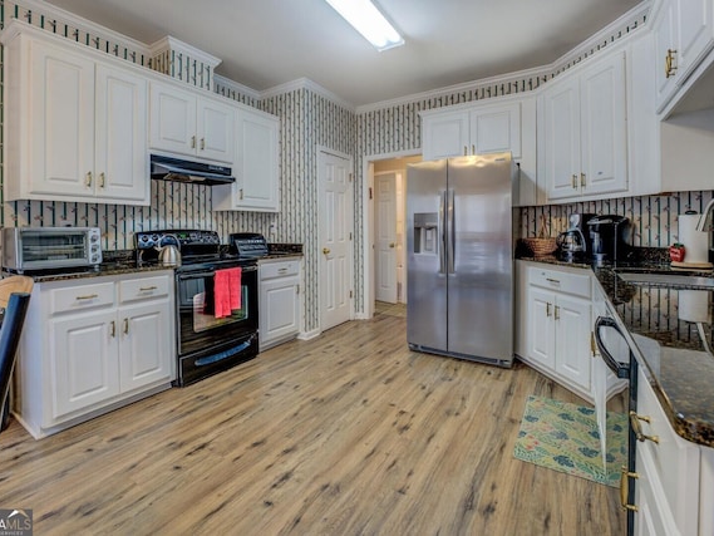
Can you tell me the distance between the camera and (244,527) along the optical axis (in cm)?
145

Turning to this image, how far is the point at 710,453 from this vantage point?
472 mm

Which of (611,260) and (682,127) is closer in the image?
(682,127)

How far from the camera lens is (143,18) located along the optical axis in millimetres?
2752

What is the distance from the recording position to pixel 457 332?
3.29m

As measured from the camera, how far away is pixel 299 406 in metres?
2.46

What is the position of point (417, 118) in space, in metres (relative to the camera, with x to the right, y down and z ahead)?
(0.71, -1.78, 4.46)

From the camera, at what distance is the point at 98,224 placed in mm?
2766

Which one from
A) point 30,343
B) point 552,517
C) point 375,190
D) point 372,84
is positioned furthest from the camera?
point 375,190

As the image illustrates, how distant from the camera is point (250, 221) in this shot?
4.06 meters

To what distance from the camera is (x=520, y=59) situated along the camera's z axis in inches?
138

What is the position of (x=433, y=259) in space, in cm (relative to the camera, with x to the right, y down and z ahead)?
(69, -8, 337)

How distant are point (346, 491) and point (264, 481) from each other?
15.3 inches

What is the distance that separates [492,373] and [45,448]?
2.94m

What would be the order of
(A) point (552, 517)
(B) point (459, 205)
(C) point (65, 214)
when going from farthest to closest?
(B) point (459, 205)
(C) point (65, 214)
(A) point (552, 517)

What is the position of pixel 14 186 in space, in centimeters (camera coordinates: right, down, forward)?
(-207, -49, 225)

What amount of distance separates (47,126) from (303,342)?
8.80 feet

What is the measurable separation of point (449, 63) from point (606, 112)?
60.8 inches

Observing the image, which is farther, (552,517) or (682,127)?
(682,127)

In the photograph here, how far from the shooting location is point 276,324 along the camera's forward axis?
3.67 m

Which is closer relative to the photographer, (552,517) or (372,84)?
(552,517)

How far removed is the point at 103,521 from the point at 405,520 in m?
1.20

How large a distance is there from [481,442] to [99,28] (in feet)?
12.8
